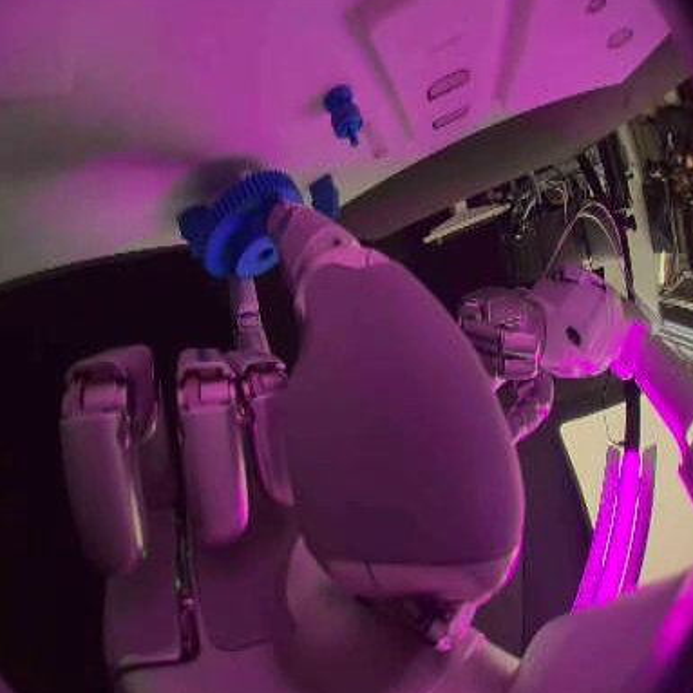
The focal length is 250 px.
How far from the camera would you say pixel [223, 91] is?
approx. 5.6 centimeters

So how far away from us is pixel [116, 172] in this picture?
approx. 5.6 centimeters

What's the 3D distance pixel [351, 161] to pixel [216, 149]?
approx. 10.2 centimeters

